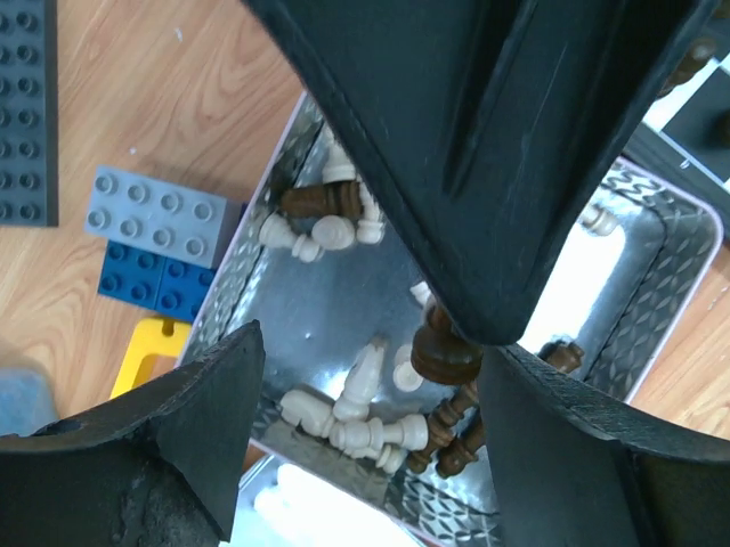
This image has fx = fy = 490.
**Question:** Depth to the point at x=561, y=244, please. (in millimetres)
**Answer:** 89

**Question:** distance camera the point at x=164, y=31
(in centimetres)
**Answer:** 25.5

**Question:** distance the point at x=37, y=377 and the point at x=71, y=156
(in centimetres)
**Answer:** 12.2

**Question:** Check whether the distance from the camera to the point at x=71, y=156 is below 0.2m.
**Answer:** No.

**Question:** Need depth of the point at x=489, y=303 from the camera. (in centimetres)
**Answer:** 9.1

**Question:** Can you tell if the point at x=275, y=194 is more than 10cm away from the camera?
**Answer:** Yes.

